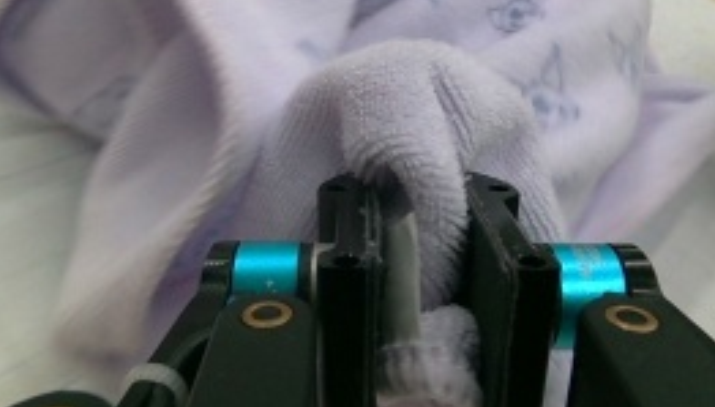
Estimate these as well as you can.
depth of the spot at 525,203
Answer in cm. Answer: 11.1
The spot at 446,320 to the spot at 91,135, how far in cm? Answer: 13.2
Checking: how far is the spot at 105,75 from my camera right now in cm? Answer: 15.9
Where along the depth axis is the spot at 462,236, counting from the camera in cm? Answer: 9.0
Find the distance between the spot at 91,135 and the camera. Answer in cm. Answer: 17.5
